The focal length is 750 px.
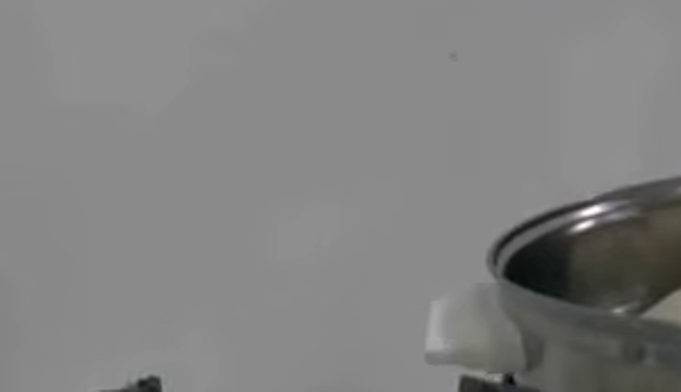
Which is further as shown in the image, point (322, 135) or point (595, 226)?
point (322, 135)

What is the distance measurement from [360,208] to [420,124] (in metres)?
0.087

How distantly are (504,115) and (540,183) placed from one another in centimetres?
6.5

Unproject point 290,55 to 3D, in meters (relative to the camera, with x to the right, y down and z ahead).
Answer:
(-0.044, -0.118, 0.640)

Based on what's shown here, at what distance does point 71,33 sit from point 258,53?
0.165 meters

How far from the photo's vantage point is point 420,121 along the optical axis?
645 mm

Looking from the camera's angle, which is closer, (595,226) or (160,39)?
(595,226)

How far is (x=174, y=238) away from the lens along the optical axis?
25.95 inches

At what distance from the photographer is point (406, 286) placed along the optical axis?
661mm

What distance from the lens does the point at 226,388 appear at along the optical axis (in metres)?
0.674

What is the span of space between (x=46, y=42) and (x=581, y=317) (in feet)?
1.731

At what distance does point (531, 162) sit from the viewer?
25.54 inches

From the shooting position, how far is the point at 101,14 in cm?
63.8

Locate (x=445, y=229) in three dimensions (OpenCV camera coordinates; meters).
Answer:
(0.088, 0.029, 0.655)

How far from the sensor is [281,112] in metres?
0.646

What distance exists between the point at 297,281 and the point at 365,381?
0.109 m

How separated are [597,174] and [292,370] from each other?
1.019ft

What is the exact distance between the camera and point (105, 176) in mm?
654

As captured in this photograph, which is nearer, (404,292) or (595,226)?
(595,226)

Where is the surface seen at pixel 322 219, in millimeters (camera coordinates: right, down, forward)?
(-17, 21, 656)

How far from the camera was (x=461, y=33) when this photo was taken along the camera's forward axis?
637 millimetres
